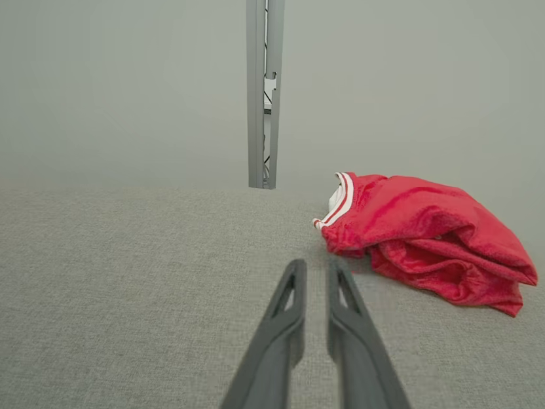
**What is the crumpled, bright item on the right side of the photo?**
It is a piece of red cloth with white trim, probably a garment.

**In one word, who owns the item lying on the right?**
Unknown; the photo can't show who owns it.

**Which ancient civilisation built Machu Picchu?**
Machu Picchu was built by the Inca civilisation.

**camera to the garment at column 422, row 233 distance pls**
In this image, the depth of the garment at column 422, row 233 is roughly 0.277 meters.

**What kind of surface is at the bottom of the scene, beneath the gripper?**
A grey, fabric-like surface

